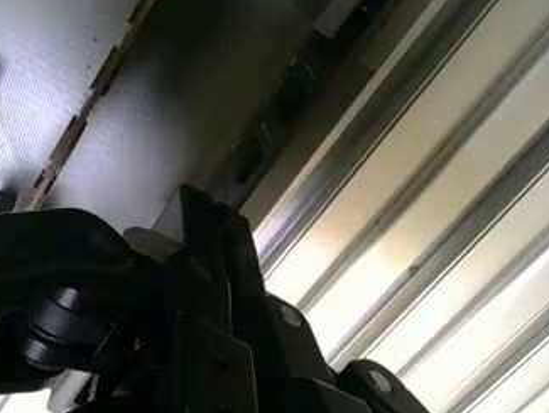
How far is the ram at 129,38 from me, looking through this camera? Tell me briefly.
It's 14.4 centimetres away.
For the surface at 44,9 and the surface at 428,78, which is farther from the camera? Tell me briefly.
The surface at 428,78 is farther.
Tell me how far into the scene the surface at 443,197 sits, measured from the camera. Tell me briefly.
Roughly 17.9 centimetres.
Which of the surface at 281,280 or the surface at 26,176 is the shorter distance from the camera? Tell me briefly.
The surface at 26,176 is the nearer one.
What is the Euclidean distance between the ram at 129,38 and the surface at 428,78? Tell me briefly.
Around 7.0 centimetres.
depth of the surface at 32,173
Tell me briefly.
15.4 centimetres or so.
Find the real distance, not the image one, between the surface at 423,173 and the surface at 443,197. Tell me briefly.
The distance is about 0.9 centimetres.
